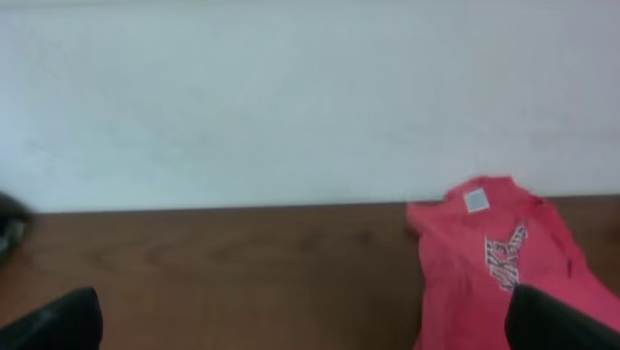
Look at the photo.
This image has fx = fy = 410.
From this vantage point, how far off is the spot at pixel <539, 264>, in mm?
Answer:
602 millimetres
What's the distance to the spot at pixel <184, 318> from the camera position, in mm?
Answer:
559 millimetres
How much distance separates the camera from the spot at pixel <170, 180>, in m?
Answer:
0.683 metres
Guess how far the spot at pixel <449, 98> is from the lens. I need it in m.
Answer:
0.597 metres
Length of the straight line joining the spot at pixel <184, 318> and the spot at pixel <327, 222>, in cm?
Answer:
26.7 centimetres
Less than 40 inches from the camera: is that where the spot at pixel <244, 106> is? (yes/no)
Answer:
yes
